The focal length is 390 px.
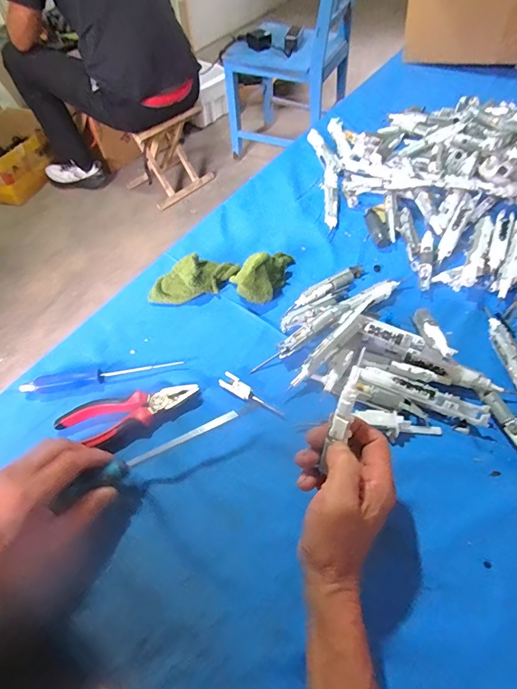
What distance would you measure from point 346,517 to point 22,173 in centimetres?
197.4

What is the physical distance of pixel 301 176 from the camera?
0.685 m

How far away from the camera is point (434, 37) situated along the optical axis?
2.841 feet

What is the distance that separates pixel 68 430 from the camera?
0.435 metres

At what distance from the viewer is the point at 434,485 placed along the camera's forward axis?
385 millimetres

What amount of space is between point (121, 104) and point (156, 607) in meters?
1.541

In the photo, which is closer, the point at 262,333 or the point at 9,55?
the point at 262,333

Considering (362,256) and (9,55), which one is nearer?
(362,256)

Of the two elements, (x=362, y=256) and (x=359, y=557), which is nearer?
(x=359, y=557)

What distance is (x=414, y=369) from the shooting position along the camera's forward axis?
0.441 m

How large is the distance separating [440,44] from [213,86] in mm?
1388

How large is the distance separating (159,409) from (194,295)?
17.4cm

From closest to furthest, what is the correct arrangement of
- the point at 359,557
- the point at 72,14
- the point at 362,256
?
the point at 359,557, the point at 362,256, the point at 72,14

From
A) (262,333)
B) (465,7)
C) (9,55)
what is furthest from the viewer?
(9,55)

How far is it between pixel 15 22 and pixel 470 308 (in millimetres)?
1658

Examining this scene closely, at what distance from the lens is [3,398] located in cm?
46.7

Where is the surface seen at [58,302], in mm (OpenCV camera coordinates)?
(-730, -153, 1410)

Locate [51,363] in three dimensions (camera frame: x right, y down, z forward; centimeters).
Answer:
(-26.2, 2.4, 48.7)

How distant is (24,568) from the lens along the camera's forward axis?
0.321m

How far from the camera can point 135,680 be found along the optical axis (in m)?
0.312

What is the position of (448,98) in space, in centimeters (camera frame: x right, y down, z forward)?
(41.3, -53.8, 84.2)

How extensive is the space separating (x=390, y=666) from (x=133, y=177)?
1.866 m

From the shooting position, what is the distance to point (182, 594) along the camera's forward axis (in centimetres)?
34.0
